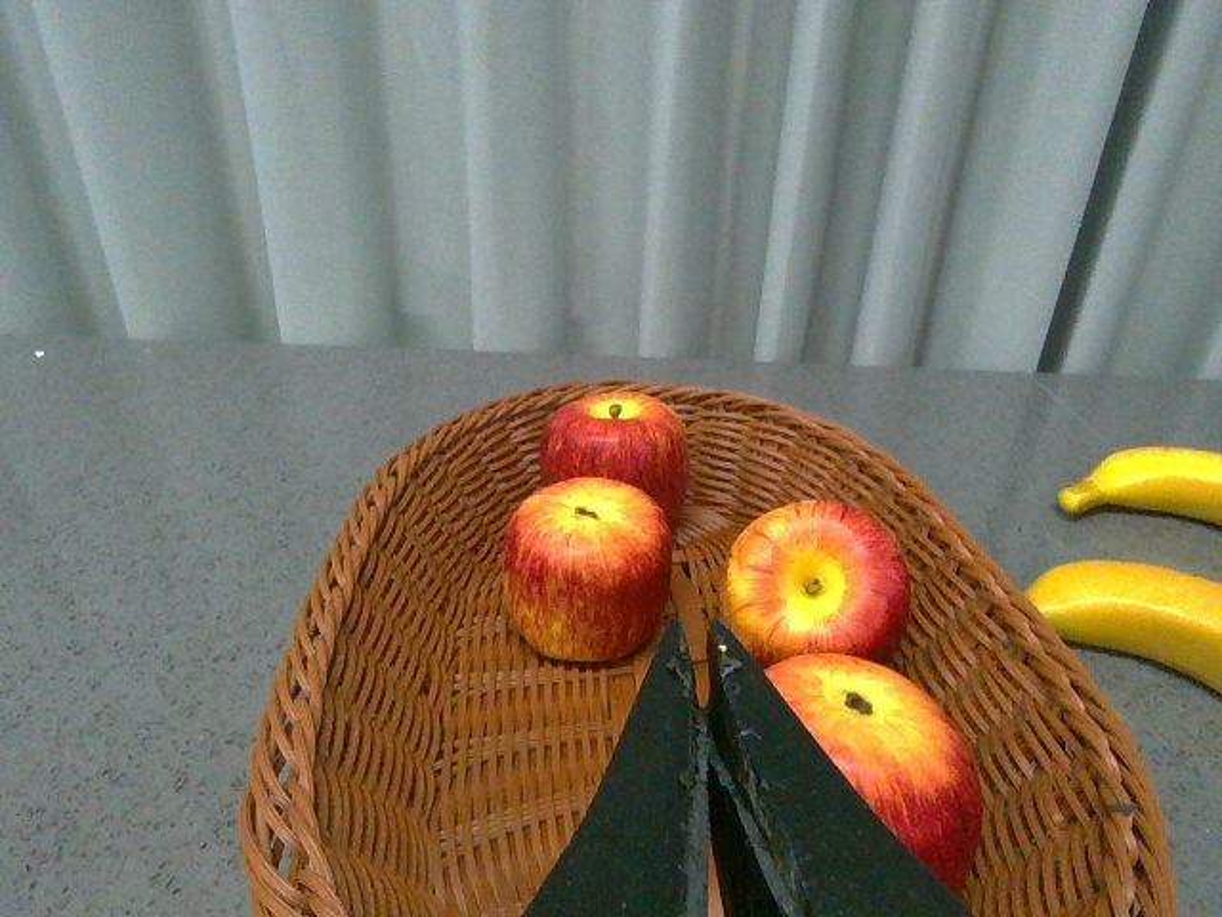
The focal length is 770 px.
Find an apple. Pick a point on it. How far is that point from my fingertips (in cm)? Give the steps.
Where the fingertips would meet: pixel (677, 630), depth: about 10.2 cm
Apple: pixel (587, 539), depth: about 27.6 cm
Ahead = object depth - fingertip depth = 27.6 - 10.2 = 17.4 cm
Right of the fingertips: about -1.7 cm
Down from the fingertips: about 0.4 cm
Total distance = sqrt(ahead^2 + right^2 + down^2) = sqrt(17.4^2 + (-1.7)^2 + 0.4^2) = 17.5 cm
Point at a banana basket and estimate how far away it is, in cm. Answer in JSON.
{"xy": [430, 755], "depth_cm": 25.7}
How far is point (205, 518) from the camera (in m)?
0.41
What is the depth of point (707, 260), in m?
0.63
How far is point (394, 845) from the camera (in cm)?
21.2
